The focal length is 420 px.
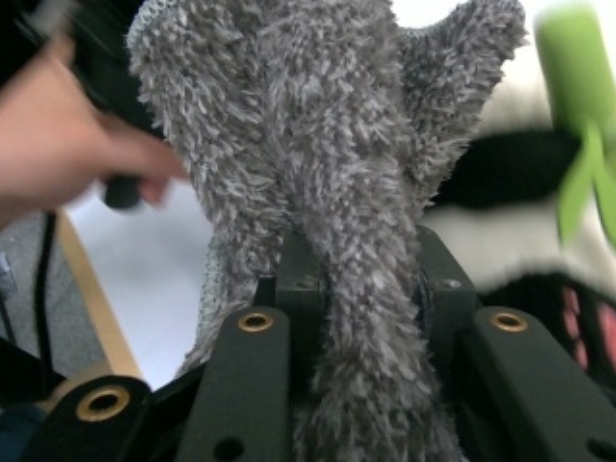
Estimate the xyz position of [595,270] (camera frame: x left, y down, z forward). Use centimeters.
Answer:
(-15.3, 2.1, 21.5)

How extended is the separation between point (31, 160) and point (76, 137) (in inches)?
0.94

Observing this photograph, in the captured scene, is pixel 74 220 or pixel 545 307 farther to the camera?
pixel 74 220

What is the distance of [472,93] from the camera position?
0.105m

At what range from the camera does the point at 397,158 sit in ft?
0.292

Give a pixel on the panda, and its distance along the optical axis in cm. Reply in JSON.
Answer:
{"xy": [514, 158], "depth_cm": 25.2}

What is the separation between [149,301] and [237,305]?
22.8 cm

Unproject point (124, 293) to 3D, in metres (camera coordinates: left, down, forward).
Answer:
(0.135, 0.046, 0.312)

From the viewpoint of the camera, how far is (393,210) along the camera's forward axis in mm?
83

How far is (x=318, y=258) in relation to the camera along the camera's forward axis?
0.281 feet

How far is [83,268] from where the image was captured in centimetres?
33.7

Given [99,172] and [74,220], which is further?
[74,220]

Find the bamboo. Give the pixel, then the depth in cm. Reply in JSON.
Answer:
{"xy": [591, 99], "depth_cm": 25.3}

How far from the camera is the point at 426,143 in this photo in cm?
10.9

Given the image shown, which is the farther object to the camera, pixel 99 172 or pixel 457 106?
pixel 99 172

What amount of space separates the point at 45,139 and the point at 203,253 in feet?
0.469

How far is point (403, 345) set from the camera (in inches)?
2.84

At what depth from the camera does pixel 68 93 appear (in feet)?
0.555

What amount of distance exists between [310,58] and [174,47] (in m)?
0.032
